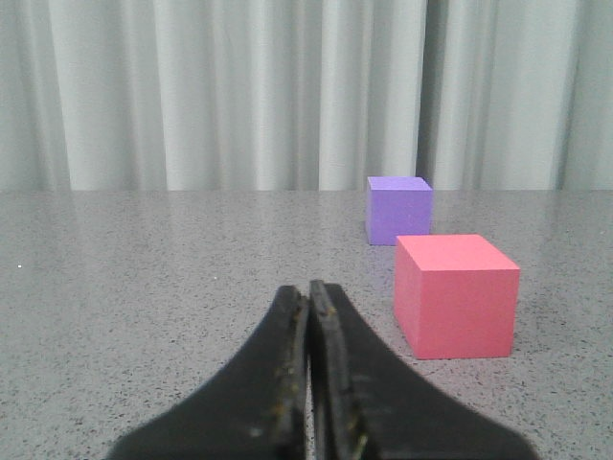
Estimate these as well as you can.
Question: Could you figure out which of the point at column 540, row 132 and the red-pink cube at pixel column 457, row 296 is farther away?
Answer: point at column 540, row 132

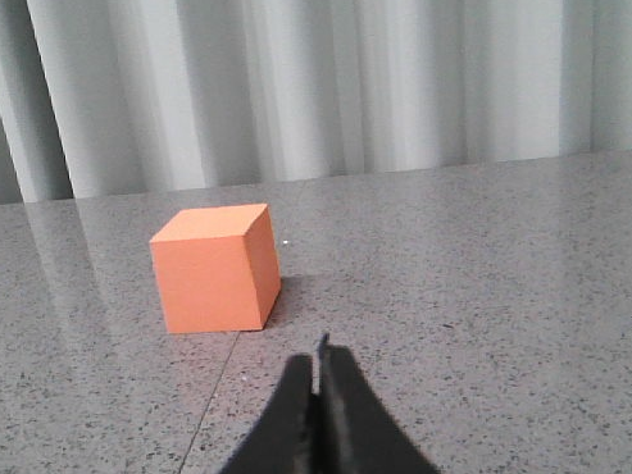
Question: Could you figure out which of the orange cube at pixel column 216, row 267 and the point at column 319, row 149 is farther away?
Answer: point at column 319, row 149

